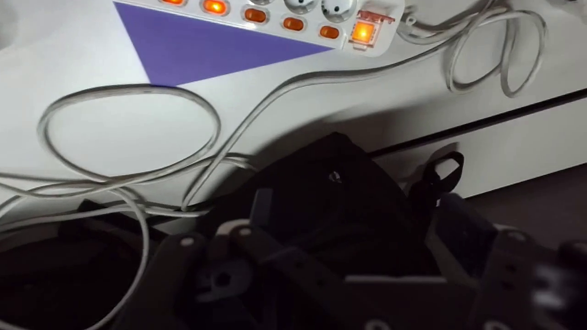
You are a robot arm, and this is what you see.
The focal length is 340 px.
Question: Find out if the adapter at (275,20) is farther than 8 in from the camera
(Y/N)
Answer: Y

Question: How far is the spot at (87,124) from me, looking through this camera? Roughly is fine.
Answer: ~17 in

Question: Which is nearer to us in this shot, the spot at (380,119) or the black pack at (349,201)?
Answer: The black pack at (349,201)

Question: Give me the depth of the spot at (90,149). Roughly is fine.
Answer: ~18 in

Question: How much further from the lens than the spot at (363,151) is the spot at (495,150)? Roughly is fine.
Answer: ~4 in

